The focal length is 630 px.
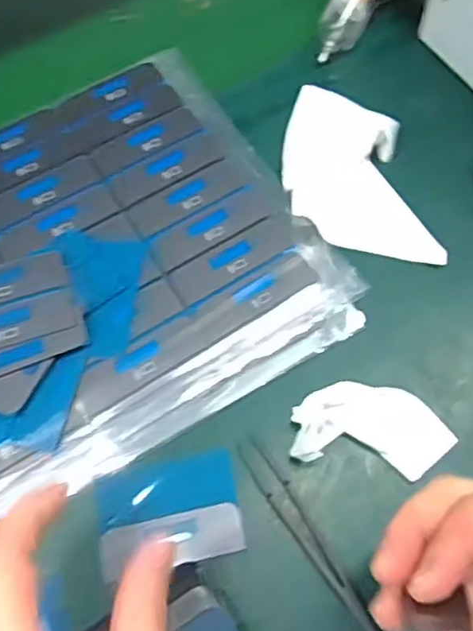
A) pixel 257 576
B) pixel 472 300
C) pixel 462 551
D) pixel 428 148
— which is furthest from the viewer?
pixel 428 148

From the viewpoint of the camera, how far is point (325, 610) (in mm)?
328

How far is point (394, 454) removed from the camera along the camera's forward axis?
1.116 ft

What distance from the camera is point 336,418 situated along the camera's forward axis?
34.5 centimetres

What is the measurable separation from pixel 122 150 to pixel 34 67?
145 millimetres

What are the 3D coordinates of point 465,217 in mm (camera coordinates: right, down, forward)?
(147, -63, 392)

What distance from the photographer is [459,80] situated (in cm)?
43.9

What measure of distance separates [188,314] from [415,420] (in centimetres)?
13.8

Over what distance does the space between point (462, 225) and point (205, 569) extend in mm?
249

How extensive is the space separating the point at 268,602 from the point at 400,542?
4.58 inches

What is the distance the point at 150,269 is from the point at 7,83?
0.227 meters

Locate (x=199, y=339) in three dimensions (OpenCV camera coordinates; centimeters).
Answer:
(-2.0, 1.3, 35.7)

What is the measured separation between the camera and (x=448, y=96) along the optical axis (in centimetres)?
43.2

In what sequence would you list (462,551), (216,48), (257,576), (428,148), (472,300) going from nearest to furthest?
1. (462,551)
2. (257,576)
3. (472,300)
4. (428,148)
5. (216,48)

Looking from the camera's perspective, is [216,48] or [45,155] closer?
[45,155]

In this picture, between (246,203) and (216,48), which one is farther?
(216,48)

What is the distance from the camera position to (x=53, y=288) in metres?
0.362

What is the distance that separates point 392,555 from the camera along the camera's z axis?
9.28 inches

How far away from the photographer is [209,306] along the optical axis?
1.190 ft

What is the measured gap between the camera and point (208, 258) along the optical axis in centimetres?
37.6

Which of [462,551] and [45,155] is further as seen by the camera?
[45,155]

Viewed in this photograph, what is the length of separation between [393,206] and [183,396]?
0.592ft

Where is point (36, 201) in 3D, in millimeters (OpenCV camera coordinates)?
(-124, -72, 397)
